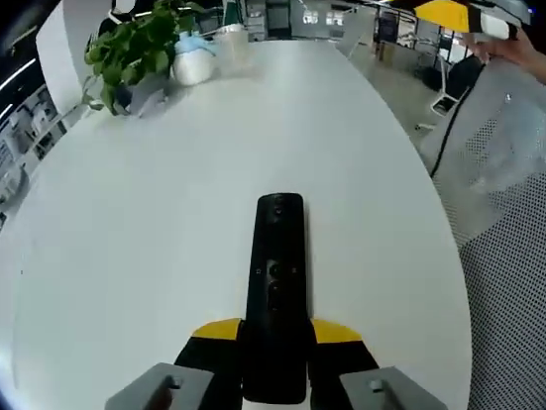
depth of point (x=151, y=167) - 21.8 centimetres
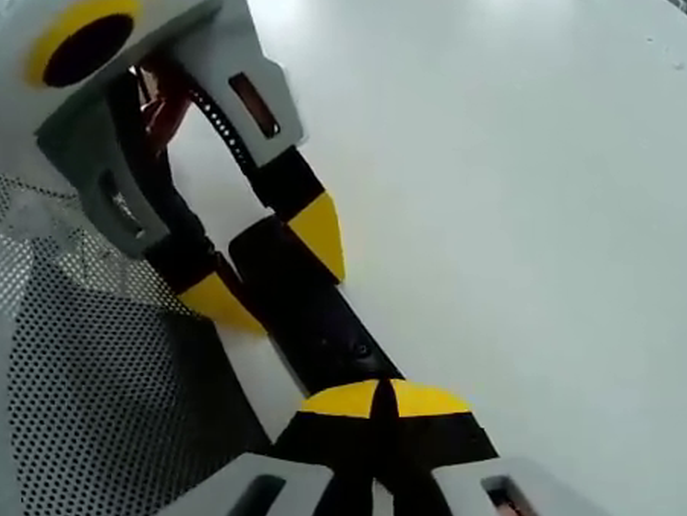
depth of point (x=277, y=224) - 17.2 centimetres
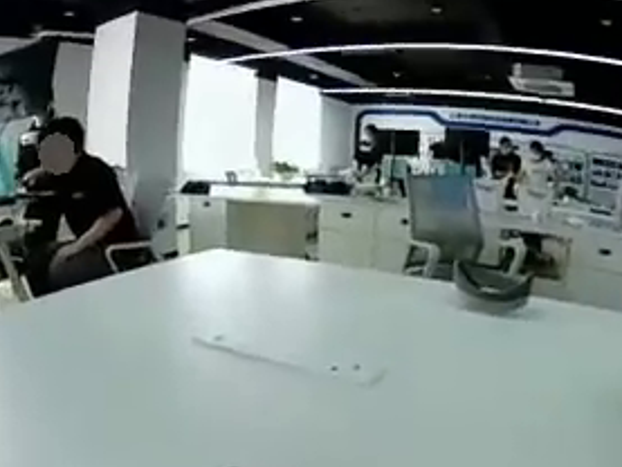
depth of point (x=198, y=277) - 109.5 centimetres
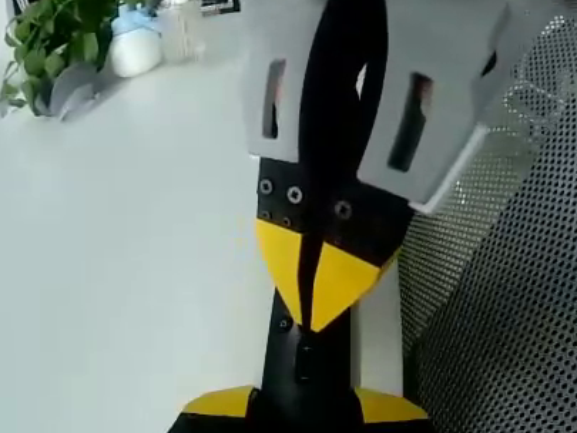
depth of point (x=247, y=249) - 21.1 centimetres
